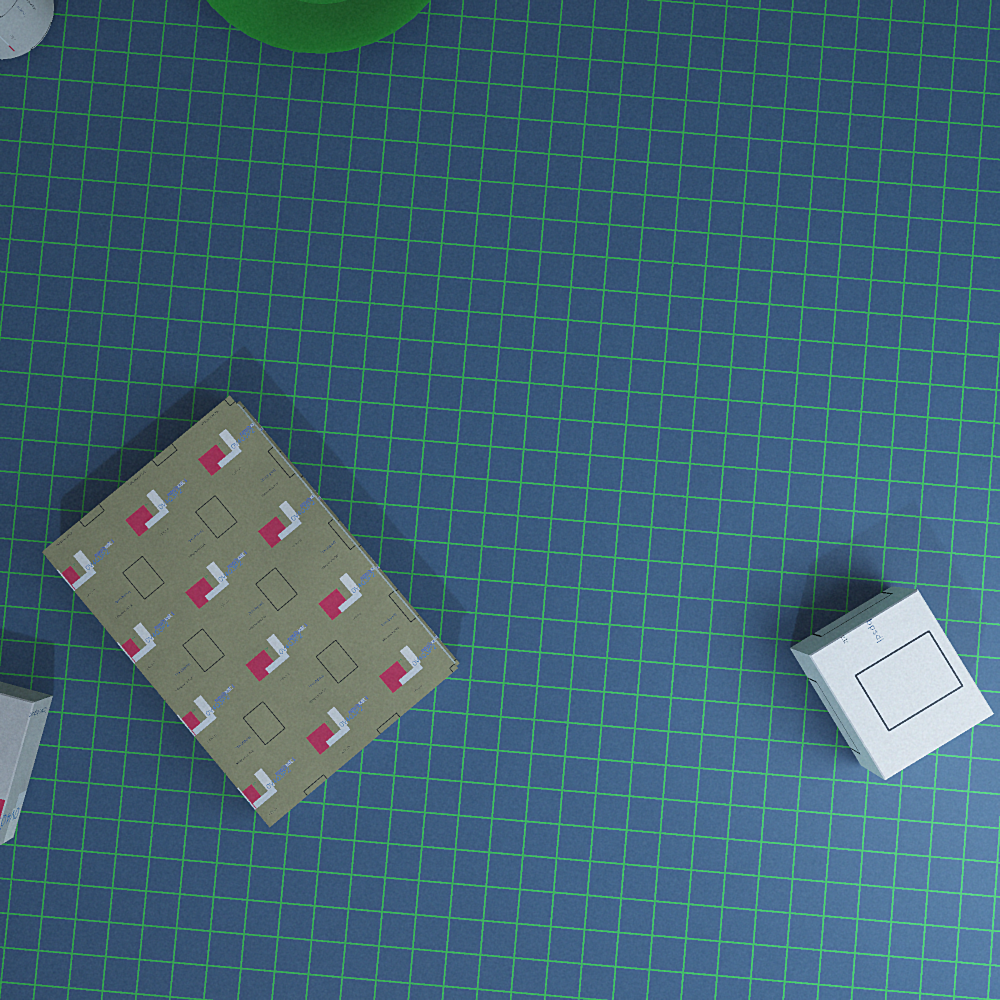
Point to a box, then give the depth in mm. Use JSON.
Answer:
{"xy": [891, 681], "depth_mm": 612}

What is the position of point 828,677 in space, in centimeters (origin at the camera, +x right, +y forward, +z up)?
(18.2, 61.2, -9.9)

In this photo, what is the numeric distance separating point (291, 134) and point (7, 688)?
0.368m

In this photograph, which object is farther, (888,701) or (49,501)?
(49,501)

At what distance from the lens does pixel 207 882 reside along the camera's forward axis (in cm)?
65.0

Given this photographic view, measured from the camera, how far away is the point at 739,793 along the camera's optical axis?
25.65 inches

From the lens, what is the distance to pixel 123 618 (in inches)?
24.79

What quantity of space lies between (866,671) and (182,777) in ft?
1.310

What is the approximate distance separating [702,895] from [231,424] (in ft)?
1.277

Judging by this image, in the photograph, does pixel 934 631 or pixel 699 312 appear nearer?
pixel 934 631

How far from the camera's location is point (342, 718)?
2.059 ft

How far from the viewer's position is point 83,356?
2.169 feet

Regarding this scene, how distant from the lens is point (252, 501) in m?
0.632

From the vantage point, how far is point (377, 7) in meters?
0.657

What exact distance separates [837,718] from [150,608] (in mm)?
401

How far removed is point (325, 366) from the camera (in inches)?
26.02

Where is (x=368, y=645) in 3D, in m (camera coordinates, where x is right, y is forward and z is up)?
(-0.075, 0.629, -0.083)
